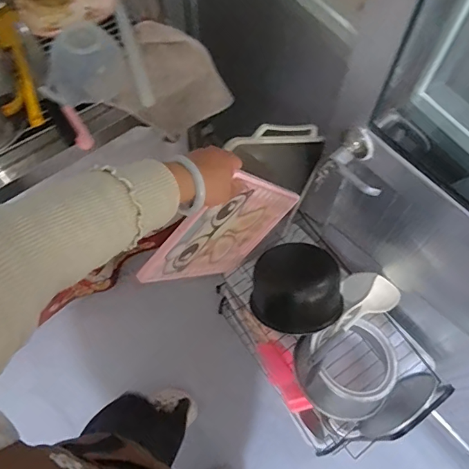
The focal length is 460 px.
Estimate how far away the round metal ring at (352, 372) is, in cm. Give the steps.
Opposite edges: (294, 368), (397, 368)
Real size: about 21.1 cm
Size in the image = 397 - 294 = 103 px
Depth = focal length * real size / size in the image = 460 * 21.1 / 103 = 94.2 cm
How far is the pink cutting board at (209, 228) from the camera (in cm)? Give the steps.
Opposite edges: (247, 173), (142, 283)
Real size: about 26.7 cm
Size in the image = sqrt((247 - 142)^2 + (283 - 173)^2) = 152 px
Depth = focal length * real size / size in the image = 460 * 26.7 / 152 = 80.8 cm
